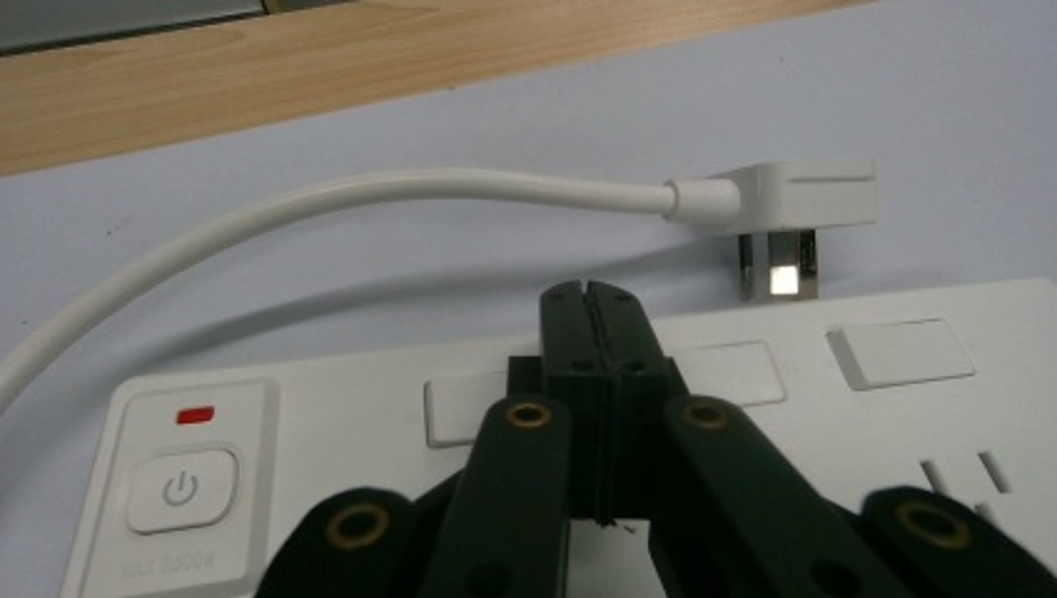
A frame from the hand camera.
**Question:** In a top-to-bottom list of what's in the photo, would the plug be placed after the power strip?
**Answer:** no

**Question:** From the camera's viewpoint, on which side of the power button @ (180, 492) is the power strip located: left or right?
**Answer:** right

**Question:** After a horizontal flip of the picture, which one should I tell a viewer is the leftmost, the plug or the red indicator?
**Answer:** the plug

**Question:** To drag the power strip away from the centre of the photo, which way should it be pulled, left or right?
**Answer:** right

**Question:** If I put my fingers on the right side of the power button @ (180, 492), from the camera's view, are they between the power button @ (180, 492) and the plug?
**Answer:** yes

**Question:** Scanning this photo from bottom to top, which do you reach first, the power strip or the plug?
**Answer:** the power strip

